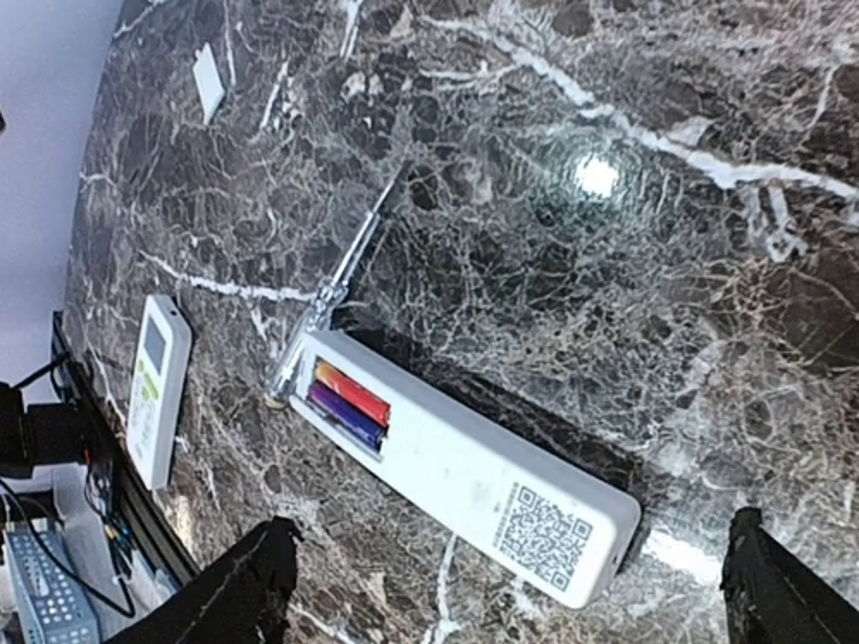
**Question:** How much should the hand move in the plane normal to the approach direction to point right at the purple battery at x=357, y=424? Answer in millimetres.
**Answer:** left 57 mm and down 58 mm

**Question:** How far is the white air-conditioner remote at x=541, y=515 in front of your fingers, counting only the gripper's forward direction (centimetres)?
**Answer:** roughly 5 cm

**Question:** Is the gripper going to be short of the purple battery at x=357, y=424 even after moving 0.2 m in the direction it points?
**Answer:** no

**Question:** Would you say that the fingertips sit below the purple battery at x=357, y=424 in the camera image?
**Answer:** yes

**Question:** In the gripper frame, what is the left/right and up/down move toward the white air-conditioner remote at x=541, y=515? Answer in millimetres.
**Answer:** right 10 mm and down 48 mm

